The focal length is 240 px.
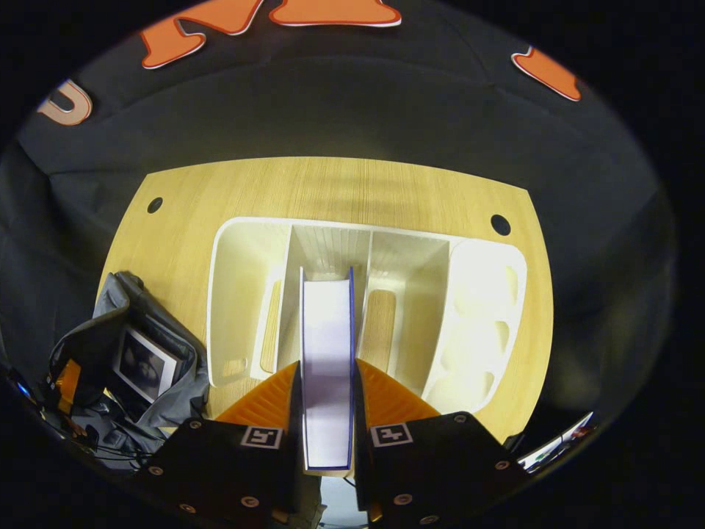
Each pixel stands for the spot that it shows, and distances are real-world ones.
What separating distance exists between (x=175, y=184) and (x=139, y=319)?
437 mm

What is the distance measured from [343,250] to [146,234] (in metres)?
0.556

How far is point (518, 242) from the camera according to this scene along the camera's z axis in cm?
41.9

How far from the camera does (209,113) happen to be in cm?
29.4

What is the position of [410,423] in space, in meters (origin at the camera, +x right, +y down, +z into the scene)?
(0.025, 0.066, 0.067)

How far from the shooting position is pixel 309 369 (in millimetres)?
126

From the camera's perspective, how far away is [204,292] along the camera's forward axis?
0.393 metres

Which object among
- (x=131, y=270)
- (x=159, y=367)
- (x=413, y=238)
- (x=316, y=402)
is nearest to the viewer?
(x=316, y=402)

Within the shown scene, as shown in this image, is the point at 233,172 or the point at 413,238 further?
the point at 233,172

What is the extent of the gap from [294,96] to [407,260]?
1.135 feet

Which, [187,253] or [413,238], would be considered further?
[187,253]

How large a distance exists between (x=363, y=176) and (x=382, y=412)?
489mm

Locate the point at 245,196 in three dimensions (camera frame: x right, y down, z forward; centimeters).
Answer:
(-23.4, -17.6, 46.8)

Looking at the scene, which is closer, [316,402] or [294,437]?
[294,437]

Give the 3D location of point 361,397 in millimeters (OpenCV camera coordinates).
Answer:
(7, 72, 97)

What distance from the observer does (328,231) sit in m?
0.235

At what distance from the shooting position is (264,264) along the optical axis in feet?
1.162

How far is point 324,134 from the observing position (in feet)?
1.303

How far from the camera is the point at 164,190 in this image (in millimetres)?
489

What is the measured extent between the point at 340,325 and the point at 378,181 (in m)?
0.420

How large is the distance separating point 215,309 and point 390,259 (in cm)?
22.6

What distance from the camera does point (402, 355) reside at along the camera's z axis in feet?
1.070

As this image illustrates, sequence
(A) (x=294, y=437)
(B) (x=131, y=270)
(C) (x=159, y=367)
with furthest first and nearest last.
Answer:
(B) (x=131, y=270)
(C) (x=159, y=367)
(A) (x=294, y=437)
